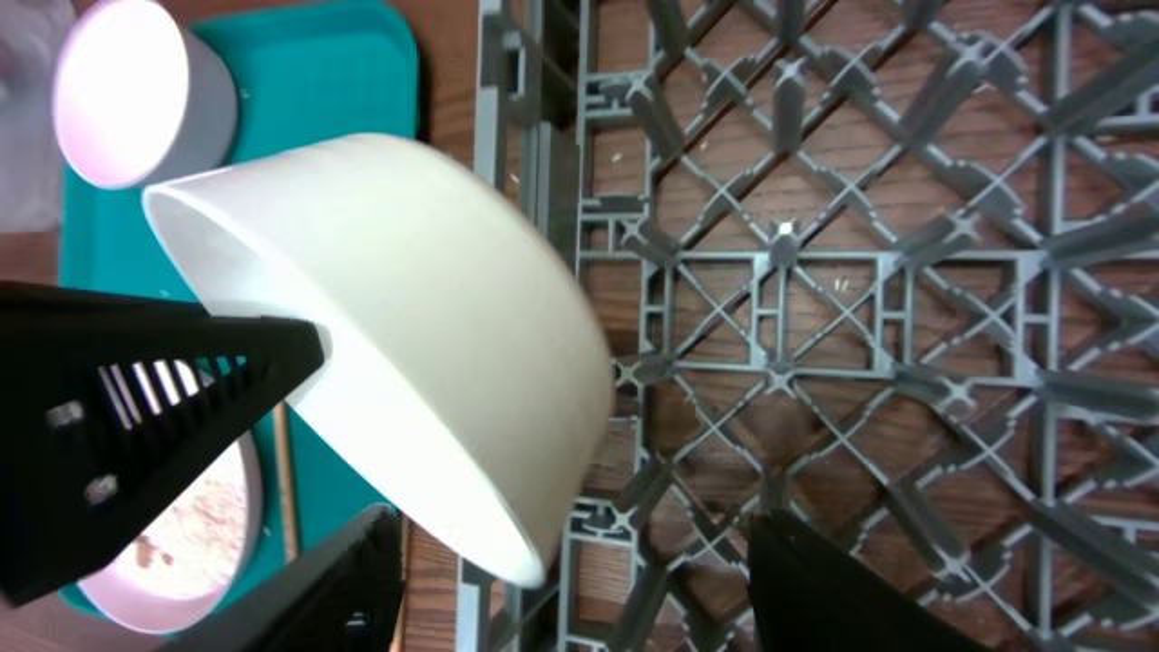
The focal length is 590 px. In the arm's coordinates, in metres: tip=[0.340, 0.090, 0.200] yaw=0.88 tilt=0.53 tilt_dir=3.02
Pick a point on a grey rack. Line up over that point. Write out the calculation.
Grey rack: at (549, 100)
Going straight down, the gripper lands at: (697, 402)
Error right in the image ≈ -0.067 m
Error up in the image ≈ 0.142 m
Image right, in the arm's axes = (cos(yaw), sin(yaw)) = (cos(0.88), sin(0.88)) = (0.637, 0.771)
Image up, in the arm's axes = (-sin(yaw), cos(yaw)) = (-0.771, 0.637)
Move = error right · image right + error up · image up = -0.067 · (0.637, 0.771) + 0.142 · (-0.771, 0.637) = (-0.152, 0.039) m
New position = tip + move = (0.340, 0.090) + (-0.152, 0.039) = (0.188, 0.129) m
Distance to move = √((-0.152)² + 0.039²) = 0.157 m
Lined up to begin with (within 0.02 m)? 0.157 ≥ 0.02, so no
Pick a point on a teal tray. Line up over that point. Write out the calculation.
Teal tray: at (319, 57)
Going straight down, the gripper lands at: (697, 402)
Error right in the image ≈ -0.240 m
Error up in the image ≈ 0.206 m
Image right, in the arm's axes = (cos(yaw), sin(yaw)) = (cos(0.88), sin(0.88)) = (0.637, 0.771)
Image up, in the arm's axes = (-sin(yaw), cos(yaw)) = (-0.771, 0.637)
Move = error right · image right + error up · image up = -0.240 · (0.637, 0.771) + 0.206 · (-0.771, 0.637) = (-0.312, -0.054) m
New position = tip + move = (0.340, 0.090) + (-0.312, -0.054) = (0.028, 0.036) m
Distance to move = √((-0.312)² + (-0.054)²) = 0.317 m
Lined up to begin with (within 0.02 m)? 0.317 ≥ 0.02, so no
